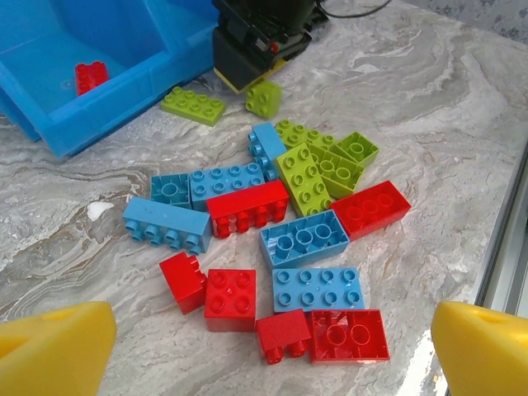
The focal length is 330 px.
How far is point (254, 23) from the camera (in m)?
0.261
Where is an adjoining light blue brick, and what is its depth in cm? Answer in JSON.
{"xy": [158, 223], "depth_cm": 23.9}
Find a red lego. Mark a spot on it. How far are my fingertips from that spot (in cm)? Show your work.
Where the fingertips would meet: at (272, 320), depth ≈ 9.3 cm
Red lego: at (232, 288), depth ≈ 20.9 cm
Forward = object depth − fingertip depth = 20.9 − 9.3 = 11.6 cm
Right of the fingertips ≈ -2.4 cm
Down from the fingertips ≈ 2.3 cm
Distance = √(forward² + right² + down²) = √(11.6² + (-2.4)² + 2.3²) = 12.1 cm
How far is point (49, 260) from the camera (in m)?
0.250
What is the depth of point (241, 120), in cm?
35.4
